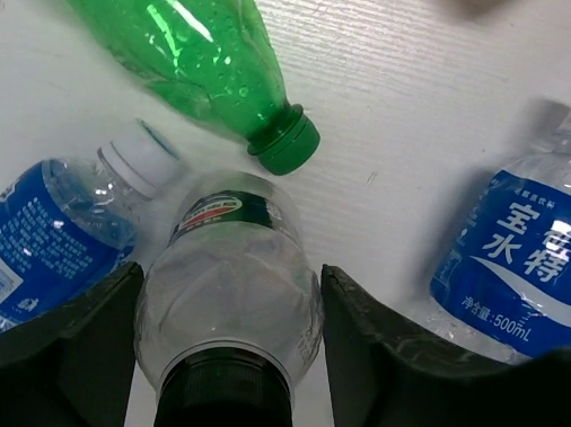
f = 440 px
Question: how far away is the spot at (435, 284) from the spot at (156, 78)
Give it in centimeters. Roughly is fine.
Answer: 16 centimeters

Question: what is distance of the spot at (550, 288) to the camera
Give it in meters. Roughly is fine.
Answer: 0.19 meters

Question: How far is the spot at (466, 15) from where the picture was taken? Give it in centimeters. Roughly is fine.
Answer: 22 centimeters

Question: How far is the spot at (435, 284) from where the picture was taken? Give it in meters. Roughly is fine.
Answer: 0.23 meters

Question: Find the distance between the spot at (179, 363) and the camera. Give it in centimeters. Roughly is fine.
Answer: 9 centimeters

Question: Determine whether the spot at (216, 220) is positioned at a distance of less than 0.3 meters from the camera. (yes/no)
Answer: Yes

